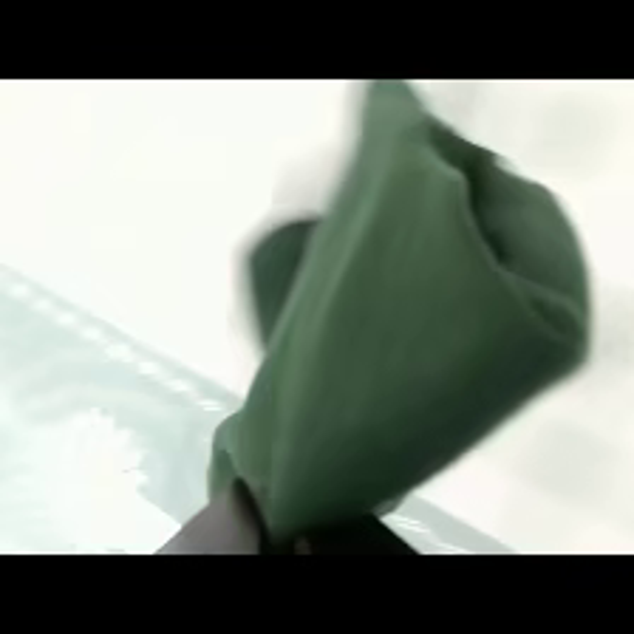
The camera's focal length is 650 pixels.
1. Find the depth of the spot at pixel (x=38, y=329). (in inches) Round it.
about 24in
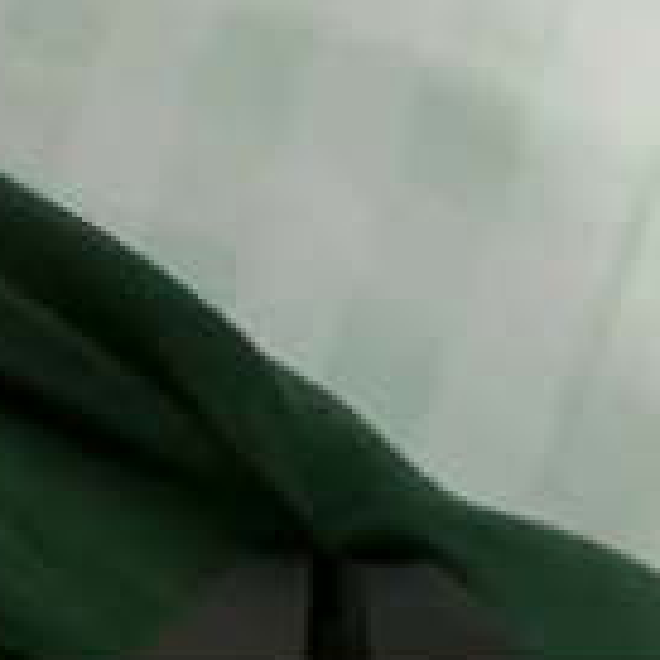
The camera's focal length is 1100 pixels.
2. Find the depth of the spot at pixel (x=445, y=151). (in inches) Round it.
about 15in
